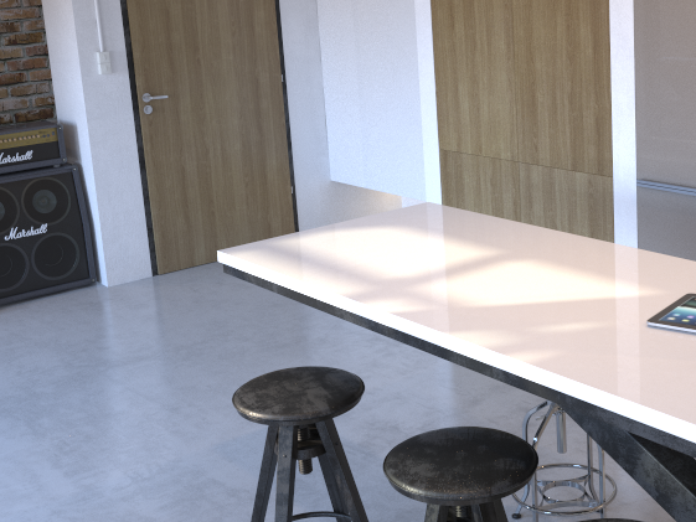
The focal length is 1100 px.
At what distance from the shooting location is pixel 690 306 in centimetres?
250

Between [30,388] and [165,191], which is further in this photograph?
[165,191]

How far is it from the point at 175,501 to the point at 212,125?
10.5 ft

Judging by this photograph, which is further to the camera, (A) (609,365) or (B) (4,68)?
(B) (4,68)

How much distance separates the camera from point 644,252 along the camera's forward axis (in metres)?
3.00

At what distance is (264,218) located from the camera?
6894mm

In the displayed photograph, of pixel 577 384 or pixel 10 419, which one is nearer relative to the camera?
pixel 577 384

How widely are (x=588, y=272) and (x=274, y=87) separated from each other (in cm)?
419

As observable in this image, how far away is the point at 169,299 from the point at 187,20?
5.30ft

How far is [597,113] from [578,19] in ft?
1.26

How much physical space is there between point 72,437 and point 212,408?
0.55 meters

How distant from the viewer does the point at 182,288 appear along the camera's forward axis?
627 cm

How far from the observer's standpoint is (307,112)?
22.8 feet

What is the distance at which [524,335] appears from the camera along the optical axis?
244 centimetres

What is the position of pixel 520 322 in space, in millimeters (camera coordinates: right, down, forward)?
(398, 143, 2526)

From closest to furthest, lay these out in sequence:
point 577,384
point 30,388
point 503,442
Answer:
1. point 577,384
2. point 503,442
3. point 30,388

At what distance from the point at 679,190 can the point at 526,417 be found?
1.23m

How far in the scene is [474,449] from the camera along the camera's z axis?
2.55 metres

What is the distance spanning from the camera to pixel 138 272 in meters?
6.50

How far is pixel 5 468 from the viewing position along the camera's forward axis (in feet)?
13.8

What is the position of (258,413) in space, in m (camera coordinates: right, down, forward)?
(-0.23, 0.39, 2.88)

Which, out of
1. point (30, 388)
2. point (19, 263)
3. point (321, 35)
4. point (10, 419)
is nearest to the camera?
point (10, 419)

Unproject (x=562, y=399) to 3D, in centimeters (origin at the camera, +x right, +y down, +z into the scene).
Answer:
(44, 28, 223)
